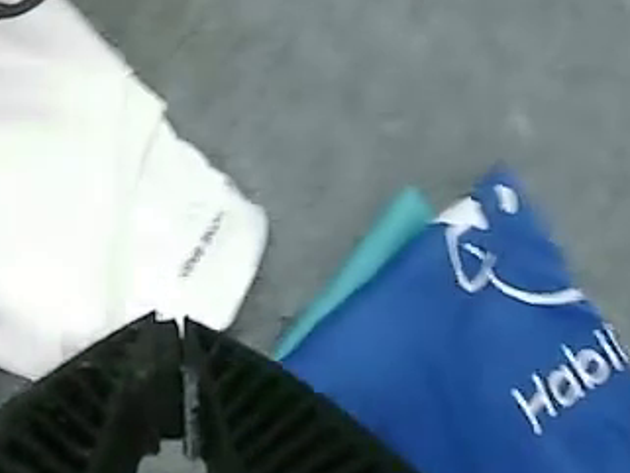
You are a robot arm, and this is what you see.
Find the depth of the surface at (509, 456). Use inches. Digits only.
13.3
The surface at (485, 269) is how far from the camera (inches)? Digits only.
13.8
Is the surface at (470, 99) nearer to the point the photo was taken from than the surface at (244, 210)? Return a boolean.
False
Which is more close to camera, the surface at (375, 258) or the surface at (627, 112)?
surface at (375, 258)
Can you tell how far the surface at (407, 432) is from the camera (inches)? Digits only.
12.4
